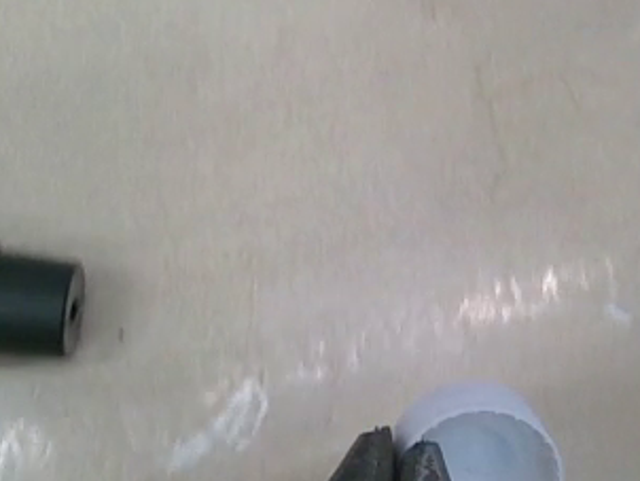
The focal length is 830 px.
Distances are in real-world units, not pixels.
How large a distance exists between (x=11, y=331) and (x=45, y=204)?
0.044 m

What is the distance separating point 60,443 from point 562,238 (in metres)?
0.149

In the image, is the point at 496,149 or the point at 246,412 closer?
the point at 246,412

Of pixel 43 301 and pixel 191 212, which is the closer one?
pixel 43 301

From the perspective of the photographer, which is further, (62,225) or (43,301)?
(62,225)

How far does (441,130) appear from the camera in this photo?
245 mm

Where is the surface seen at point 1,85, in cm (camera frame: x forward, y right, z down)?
(24.2, -8.5, -4.1)

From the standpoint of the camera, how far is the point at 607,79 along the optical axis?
0.252 meters

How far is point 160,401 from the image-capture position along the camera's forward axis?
22.3 centimetres

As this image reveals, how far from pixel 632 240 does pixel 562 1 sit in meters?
0.079

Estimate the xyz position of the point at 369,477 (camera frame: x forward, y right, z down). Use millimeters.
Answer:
(117, 7, 34)

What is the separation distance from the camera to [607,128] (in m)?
0.248

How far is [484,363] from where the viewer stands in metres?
0.229

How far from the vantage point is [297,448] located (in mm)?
221

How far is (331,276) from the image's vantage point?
0.765ft

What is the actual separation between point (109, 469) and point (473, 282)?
0.361ft

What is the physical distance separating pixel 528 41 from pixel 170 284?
129 mm

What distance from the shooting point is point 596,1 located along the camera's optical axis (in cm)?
25.8

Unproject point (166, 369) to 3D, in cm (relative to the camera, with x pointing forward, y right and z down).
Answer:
(22.5, -4.0, 3.5)

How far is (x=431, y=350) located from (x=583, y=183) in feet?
0.229

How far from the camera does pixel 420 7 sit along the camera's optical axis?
254 millimetres
